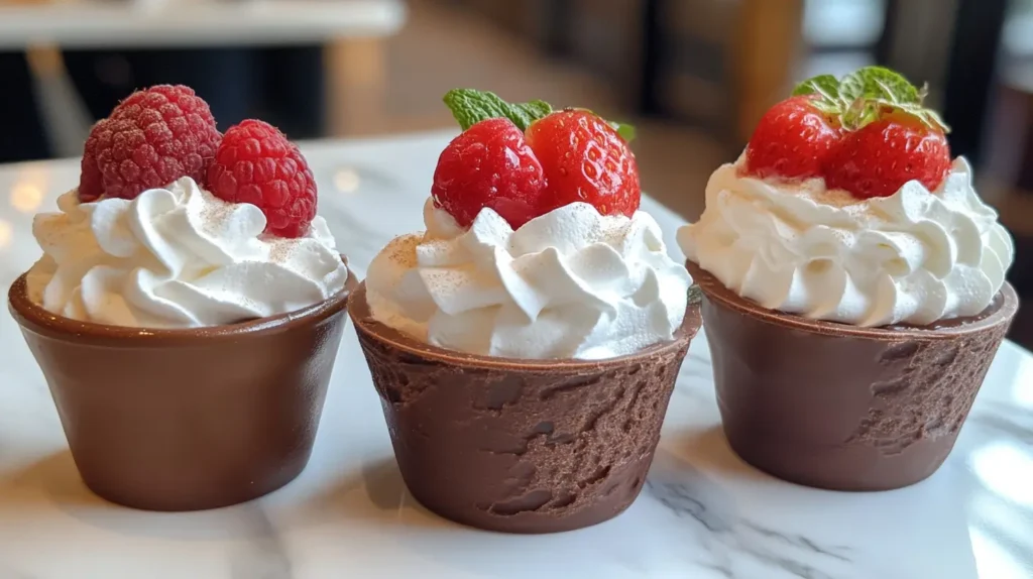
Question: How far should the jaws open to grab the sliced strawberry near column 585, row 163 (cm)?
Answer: 2.0 centimetres

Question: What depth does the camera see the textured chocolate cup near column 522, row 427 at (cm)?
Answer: 28.7 centimetres

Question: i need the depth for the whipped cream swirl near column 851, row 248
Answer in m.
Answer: 0.305 metres

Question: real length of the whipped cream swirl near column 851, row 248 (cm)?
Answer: 6.3 centimetres

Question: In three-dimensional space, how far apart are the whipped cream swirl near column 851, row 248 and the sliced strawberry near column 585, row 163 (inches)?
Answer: 2.1 inches

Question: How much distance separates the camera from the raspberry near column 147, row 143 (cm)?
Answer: 29.5 centimetres

